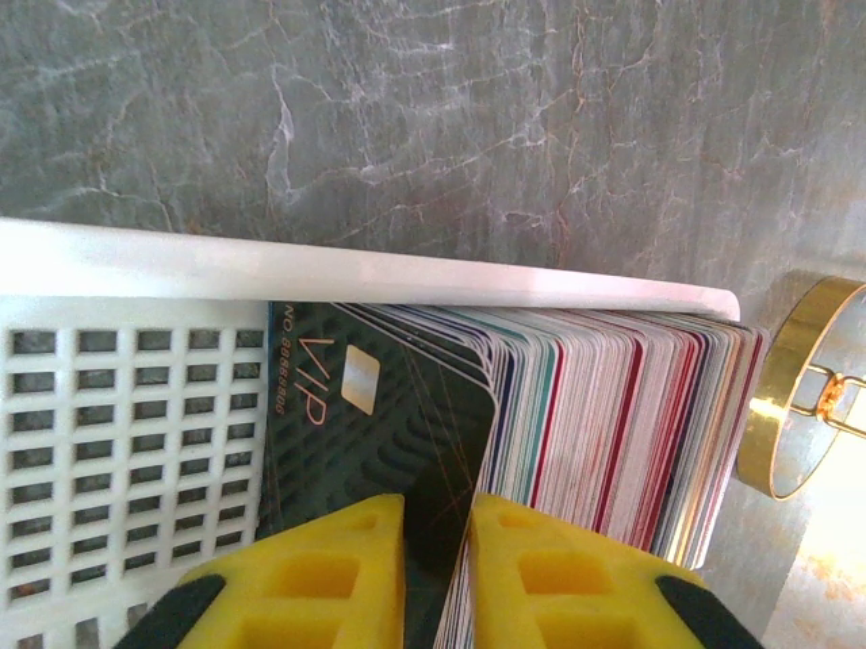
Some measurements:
Which horizontal direction should the credit cards at pixel [609, 406] be moved so that it is in the centre of the image, not off to one side?
a: left
b: right

a

If the black card at pixel [379, 433] stays put, which way does the white tray at pixel [122, 406] go to reach it, right or left?
a: right
b: left

a

Does a 1.9 inches forward stroke of the gripper carry the fingertips past the credit cards at pixel [609, 406]?
a: No
b: Yes

b

what vertical direction in the picture gets the gripper away from the black card at pixel [379, 433], down or up?
a: up
b: down

b

